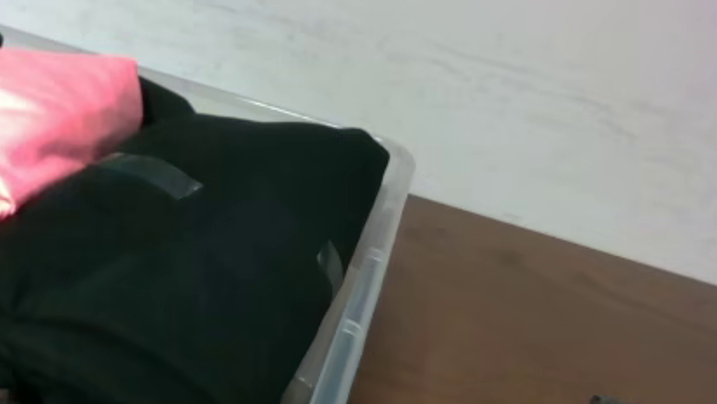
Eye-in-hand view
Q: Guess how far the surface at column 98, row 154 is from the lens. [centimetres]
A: 25.2 cm
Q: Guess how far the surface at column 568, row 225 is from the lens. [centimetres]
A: 62.2 cm
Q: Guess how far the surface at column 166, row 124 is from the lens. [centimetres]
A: 26.8 cm
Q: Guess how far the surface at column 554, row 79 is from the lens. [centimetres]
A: 56.1 cm
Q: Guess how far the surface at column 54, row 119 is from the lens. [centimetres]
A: 22.6 cm
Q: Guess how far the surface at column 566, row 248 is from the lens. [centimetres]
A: 61.6 cm
